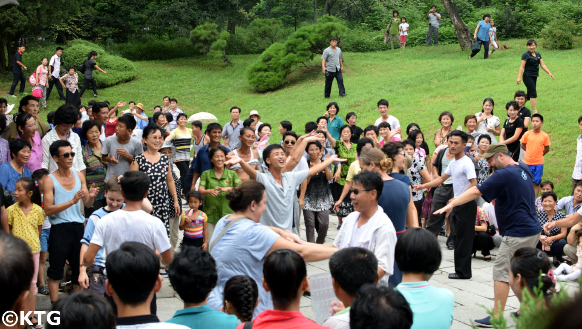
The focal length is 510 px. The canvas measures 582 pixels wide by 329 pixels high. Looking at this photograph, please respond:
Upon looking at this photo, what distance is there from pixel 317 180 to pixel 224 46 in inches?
757

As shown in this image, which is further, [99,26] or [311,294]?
[99,26]

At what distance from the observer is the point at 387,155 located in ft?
18.7

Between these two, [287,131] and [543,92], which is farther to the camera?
[543,92]

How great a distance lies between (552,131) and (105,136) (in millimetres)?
9759

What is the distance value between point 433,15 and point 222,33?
1045 cm

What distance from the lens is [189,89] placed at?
22.8 metres

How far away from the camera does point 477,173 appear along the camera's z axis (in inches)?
338

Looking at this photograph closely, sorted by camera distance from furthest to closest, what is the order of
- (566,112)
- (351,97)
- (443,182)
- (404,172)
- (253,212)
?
(351,97), (566,112), (443,182), (404,172), (253,212)

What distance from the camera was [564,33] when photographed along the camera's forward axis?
2075 cm

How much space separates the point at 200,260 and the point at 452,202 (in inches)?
125

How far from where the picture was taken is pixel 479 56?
20.9m

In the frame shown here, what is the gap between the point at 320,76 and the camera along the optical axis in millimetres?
22141

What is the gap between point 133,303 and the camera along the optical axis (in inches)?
109

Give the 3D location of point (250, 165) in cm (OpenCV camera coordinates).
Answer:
(-52, 1, 657)

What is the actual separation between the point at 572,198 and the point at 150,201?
6.44 metres

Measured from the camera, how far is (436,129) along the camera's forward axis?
13242 millimetres

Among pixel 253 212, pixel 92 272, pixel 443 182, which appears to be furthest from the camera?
pixel 443 182

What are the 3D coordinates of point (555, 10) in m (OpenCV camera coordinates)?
(13.71, -8.01, 26.45)

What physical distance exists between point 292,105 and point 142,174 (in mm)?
14474

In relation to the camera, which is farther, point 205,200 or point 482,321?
point 205,200

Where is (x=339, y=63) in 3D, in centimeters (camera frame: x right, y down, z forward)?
(166, -346, 1750)

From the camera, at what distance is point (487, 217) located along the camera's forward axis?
8234 mm
